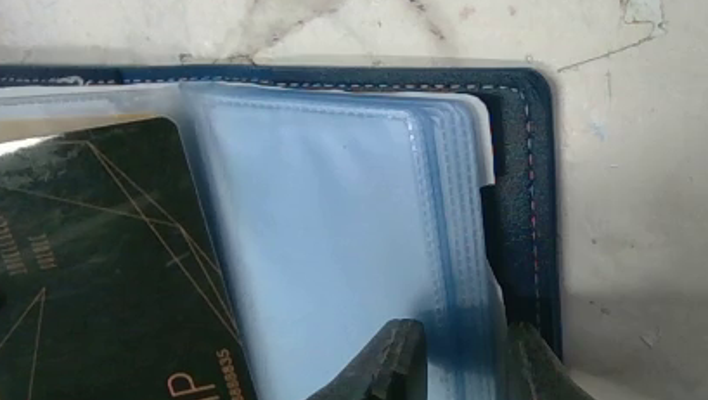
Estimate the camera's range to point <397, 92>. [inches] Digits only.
5.6
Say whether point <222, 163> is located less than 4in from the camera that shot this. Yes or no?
no
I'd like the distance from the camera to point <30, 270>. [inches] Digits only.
6.8
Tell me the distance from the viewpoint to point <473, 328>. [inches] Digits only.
5.7
